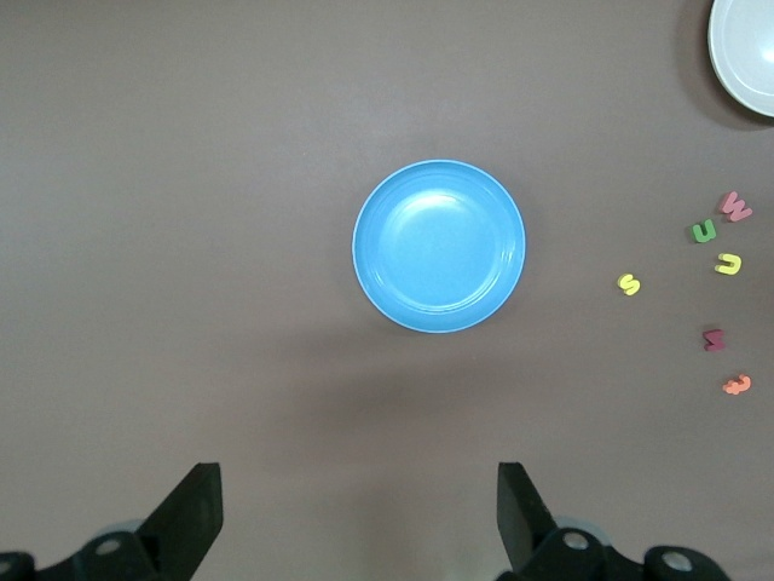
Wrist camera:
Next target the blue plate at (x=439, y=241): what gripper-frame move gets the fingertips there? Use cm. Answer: Move the gripper 6.7 cm right, 9.2 cm up and 39.8 cm forward.
